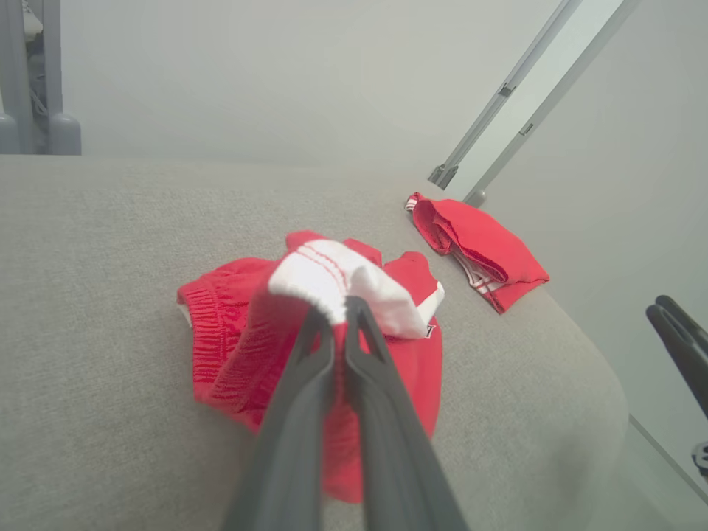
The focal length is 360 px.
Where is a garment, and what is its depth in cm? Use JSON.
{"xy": [462, 233], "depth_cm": 45.6}
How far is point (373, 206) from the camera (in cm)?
47.3
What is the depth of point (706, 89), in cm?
68.2
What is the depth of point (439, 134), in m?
1.015
